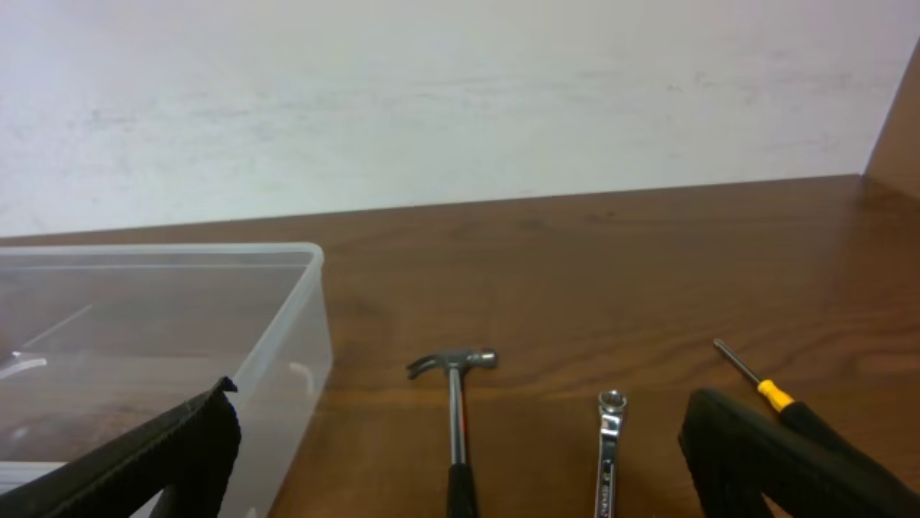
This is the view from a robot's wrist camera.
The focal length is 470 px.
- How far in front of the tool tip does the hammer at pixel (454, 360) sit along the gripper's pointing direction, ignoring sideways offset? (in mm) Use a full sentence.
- For the fingertips to be even with the hammer at pixel (454, 360), the arm must advance 224 millimeters.
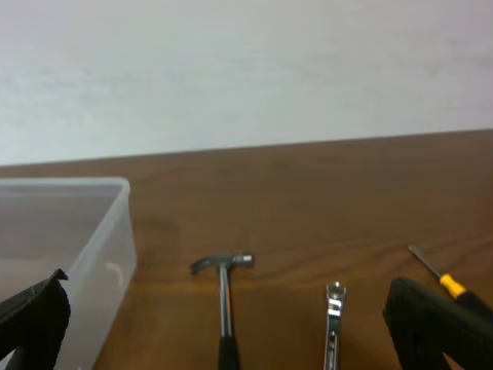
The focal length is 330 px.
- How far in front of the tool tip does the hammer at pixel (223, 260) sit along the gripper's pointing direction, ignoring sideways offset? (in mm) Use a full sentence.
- For the fingertips to be even with the hammer at pixel (223, 260), the arm must advance 225 millimeters.
